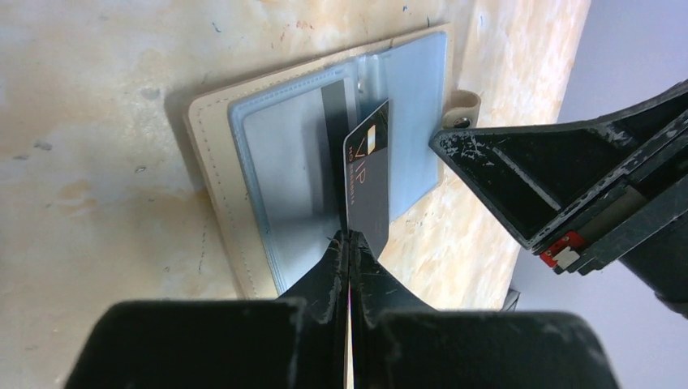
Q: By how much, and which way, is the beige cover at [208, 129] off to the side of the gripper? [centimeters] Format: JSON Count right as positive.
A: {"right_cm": -4.2}
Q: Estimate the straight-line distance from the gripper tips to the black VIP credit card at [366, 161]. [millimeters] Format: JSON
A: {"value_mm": 35}
